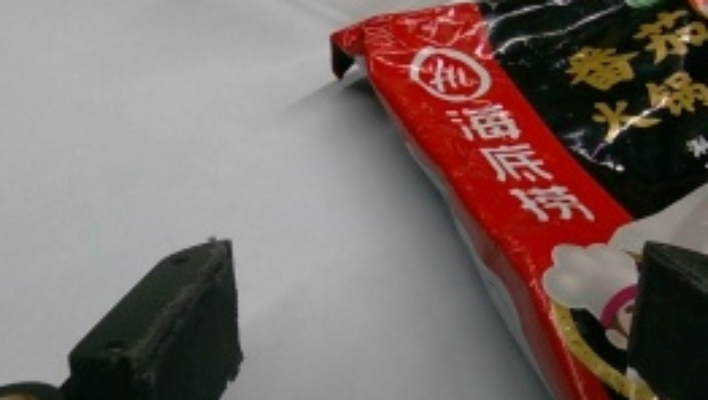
Distance from the spot at pixel (158, 95) to the spot at pixel (63, 12), in centimeters?
Answer:
10.0 centimeters
Distance from the spot at pixel (479, 317) to the spot at pixel (612, 271), in centimeters?
Answer:
4.2 centimeters
Distance from the spot at pixel (449, 390) to the spot at pixel (463, 136), in centimeters?
Answer:
7.0 centimeters
Tell me which of the spot at pixel (385, 74) and the spot at pixel (158, 95) is more distant from the lens.
Answer:
the spot at pixel (158, 95)
What's farther from the viewpoint: the spot at pixel (612, 271) or the spot at pixel (463, 136)?
Answer:
the spot at pixel (463, 136)
Work out how far the spot at pixel (479, 317) is from the camera's viewpoint. Measure in centimeters.
Answer:
15.3 centimeters
